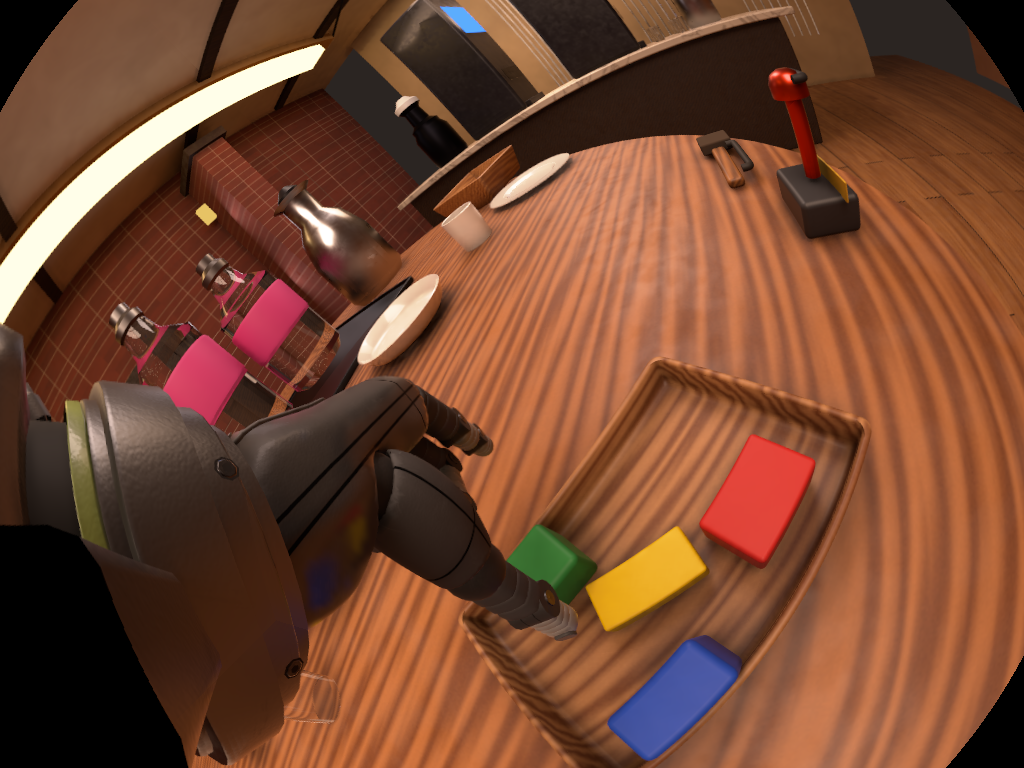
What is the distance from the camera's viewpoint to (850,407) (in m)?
0.134

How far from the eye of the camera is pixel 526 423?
302 millimetres

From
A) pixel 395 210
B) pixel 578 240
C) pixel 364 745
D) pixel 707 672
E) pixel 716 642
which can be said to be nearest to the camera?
pixel 707 672

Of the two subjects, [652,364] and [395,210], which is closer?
[652,364]

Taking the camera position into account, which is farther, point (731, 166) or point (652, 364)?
point (731, 166)

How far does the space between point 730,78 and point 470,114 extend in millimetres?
1811

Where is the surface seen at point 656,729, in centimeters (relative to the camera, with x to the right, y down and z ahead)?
(5.2, 12.5, 7.4)

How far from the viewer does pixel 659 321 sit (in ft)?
0.897

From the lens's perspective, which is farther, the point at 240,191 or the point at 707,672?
the point at 240,191

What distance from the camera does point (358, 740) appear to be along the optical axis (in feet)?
0.566

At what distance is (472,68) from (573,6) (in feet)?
2.751

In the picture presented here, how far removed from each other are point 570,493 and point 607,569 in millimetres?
53

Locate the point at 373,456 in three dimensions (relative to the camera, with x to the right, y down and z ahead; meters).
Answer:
(-0.030, 0.016, 0.072)

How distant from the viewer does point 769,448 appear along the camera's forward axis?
135 millimetres

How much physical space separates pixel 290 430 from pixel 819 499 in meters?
0.214

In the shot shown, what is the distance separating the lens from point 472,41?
5.124ft

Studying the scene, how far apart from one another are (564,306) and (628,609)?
305mm

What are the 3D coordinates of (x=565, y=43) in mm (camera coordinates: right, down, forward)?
(338, -2149, 1439)

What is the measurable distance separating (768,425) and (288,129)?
490.2cm

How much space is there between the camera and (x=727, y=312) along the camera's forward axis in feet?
0.761

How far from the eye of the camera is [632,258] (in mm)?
350

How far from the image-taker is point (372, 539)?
63mm

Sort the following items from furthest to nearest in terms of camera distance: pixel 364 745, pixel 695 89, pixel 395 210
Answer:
pixel 395 210 → pixel 695 89 → pixel 364 745
